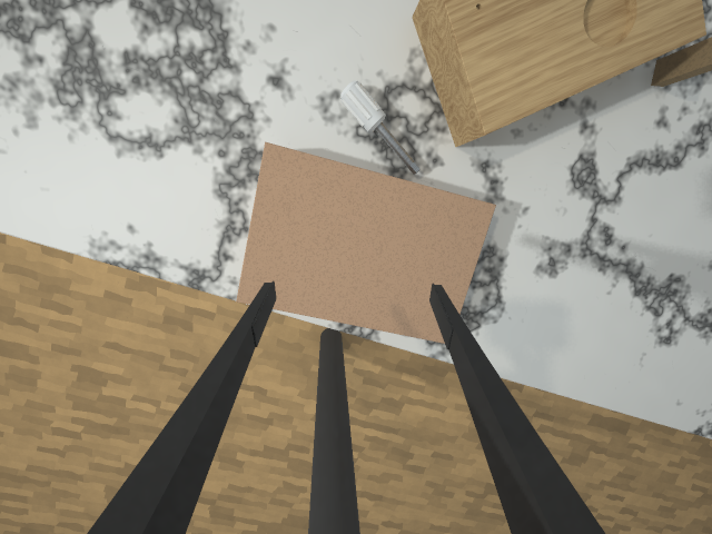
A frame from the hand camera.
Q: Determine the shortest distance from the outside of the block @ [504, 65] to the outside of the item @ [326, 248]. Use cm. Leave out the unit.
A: 5.1
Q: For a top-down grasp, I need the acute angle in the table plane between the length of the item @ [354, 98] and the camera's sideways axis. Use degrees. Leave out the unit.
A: 47
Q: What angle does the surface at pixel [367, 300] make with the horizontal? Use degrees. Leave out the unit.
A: 0
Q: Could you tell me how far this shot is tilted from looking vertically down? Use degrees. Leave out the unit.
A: 13
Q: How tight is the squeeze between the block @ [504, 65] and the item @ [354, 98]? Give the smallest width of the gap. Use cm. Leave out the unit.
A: 4.6
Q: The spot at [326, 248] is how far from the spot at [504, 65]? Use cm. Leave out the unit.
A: 21.4
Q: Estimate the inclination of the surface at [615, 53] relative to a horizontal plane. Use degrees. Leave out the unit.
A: 0
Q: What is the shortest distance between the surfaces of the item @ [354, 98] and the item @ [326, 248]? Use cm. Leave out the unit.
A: 1.1
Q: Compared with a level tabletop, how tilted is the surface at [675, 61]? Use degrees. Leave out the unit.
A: 90
